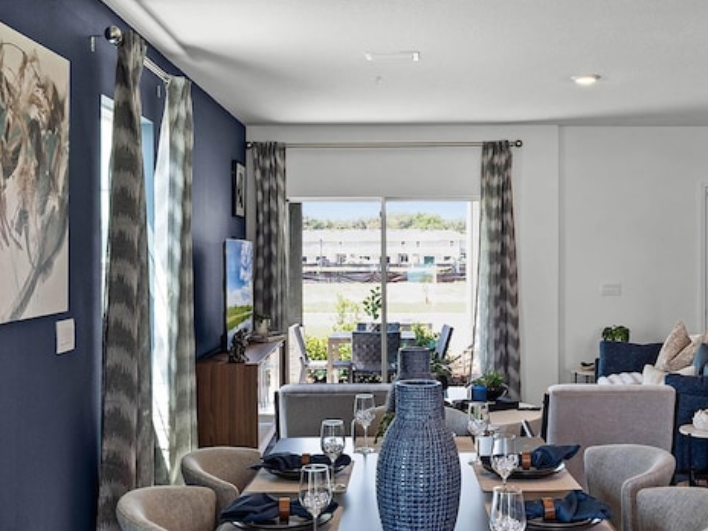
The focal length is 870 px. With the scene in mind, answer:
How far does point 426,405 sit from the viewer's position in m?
2.11

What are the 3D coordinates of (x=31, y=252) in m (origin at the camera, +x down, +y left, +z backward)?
(-0.04, 1.10, -3.03)

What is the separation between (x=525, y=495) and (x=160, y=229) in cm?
298

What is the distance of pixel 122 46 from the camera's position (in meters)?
3.90

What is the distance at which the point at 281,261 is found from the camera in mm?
7779

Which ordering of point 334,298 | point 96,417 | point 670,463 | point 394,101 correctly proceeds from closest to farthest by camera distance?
point 670,463
point 96,417
point 394,101
point 334,298

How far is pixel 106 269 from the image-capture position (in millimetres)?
3788

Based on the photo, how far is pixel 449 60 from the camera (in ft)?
16.6

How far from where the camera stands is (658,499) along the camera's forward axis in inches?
103

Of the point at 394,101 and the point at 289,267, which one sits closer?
the point at 394,101

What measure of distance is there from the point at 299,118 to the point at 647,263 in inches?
133

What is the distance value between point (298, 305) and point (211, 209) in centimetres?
177

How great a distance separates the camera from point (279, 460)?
283cm

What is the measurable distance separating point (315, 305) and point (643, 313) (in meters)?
2.97

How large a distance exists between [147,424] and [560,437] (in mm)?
2158

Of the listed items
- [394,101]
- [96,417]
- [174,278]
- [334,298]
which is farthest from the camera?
[334,298]

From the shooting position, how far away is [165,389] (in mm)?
4816

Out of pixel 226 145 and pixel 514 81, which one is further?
pixel 226 145

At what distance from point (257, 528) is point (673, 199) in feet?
21.3

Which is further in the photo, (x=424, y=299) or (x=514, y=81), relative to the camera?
(x=424, y=299)

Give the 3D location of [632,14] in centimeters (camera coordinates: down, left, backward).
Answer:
(-119, -132, -405)

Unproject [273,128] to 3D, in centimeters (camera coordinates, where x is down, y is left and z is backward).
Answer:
(-122, 71, -781)

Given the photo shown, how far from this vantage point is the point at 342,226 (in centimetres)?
785
